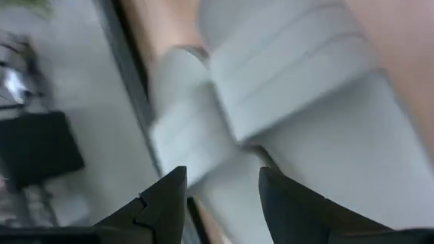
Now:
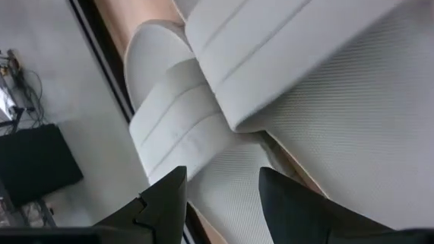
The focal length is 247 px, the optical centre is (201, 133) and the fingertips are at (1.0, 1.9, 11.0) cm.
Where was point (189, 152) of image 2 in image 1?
[201, 157]
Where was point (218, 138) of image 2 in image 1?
[225, 149]
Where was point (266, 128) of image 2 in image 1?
[263, 144]
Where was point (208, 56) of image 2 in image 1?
[226, 83]
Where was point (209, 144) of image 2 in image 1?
[218, 152]
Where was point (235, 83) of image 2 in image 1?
[244, 106]
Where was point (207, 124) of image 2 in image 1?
[217, 136]
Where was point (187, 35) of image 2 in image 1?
[211, 66]
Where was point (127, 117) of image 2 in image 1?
[137, 115]
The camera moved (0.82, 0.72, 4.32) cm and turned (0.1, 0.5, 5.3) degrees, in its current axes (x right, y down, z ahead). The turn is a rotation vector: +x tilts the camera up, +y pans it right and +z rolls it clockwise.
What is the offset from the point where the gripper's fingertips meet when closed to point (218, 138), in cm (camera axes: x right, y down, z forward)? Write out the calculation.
In image 1: (225, 149)
Lens distortion: small
Without the rotation = (225, 149) rotated by (-0.1, -0.5, -5.3) degrees = (224, 147)
Disparity in y = 147 − 138 = 9 px, too small to triangulate
Estimated depth ≈ 14.5 cm
Right of the camera = (x − centre x) × depth / focal length = (218 − 201) × 14.5 / 247 = 1.0 cm
Down from the camera = (y − centre y) × depth / focal length = (138 − 133) × 14.5 / 247 = 0.3 cm
From the fingertips = (right, down, depth) − fingertips = (1.0, 0.3, 14.5) − (1.0, 1.9, 11.0) = (0.0, -1.6, 3.5) cm
Between the fingers? no
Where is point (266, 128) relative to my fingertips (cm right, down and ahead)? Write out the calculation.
In image 1: (263, 144)
Lens distortion: small
Without the rotation = (263, 144) rotated by (-0.1, -0.5, -5.3) degrees = (261, 139)
Disparity in y = 139 − 128 = 11 px
Pixels from centre = 139 − 133 = 6 px
Depth = (focal length × move down − pixels from centre × move ahead) / disparity = (247 × 0.72 − 6 × 4.32) / 11 = (177.84 − 25.92) / 11 = 151.92 / 11 = 13.8 cm
Right of the camera = (x − centre x) × depth / focal length = (266 − 201) × 13.8 / 247 = 3.6 cm
Down from the camera = (y − centre y) × depth / focal length = (128 − 133) × 13.8 / 247 = -0.3 cm
From the fingertips = (right, down, depth) − fingertips = (3.6, -0.3, 13.8) − (1.0, 1.9, 11.0) = (2.6, -2.2, 2.8) cm
Between the fingers? no
